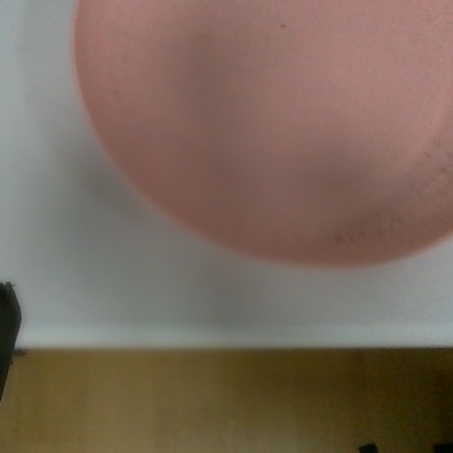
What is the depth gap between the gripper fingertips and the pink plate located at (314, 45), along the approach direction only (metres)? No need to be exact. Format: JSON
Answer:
{"result_m": 0.20}
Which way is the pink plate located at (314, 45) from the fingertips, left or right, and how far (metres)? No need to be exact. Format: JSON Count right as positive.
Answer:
{"right_m": 0.06}
